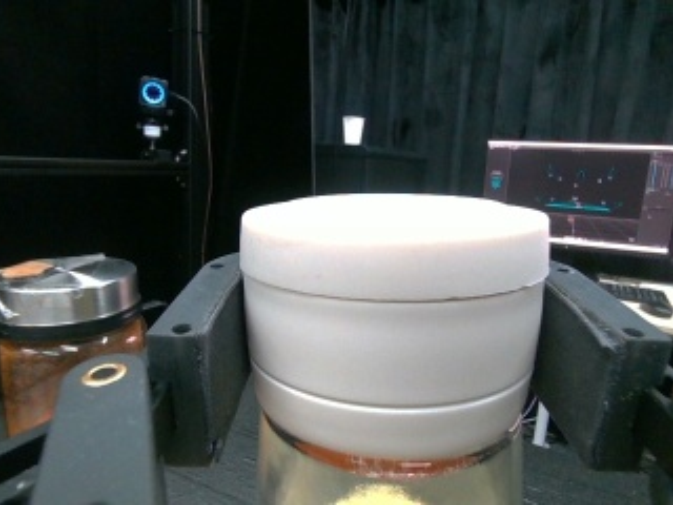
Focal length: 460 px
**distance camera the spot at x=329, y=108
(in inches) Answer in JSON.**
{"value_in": 96.5}

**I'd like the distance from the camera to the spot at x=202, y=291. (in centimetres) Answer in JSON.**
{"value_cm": 8.5}

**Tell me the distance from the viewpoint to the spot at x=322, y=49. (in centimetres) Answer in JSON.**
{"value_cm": 242.7}

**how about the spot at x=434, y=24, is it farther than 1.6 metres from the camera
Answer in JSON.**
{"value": true}

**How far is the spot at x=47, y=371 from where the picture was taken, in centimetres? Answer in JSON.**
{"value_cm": 16.5}

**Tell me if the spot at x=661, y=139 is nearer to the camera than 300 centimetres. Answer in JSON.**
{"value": true}

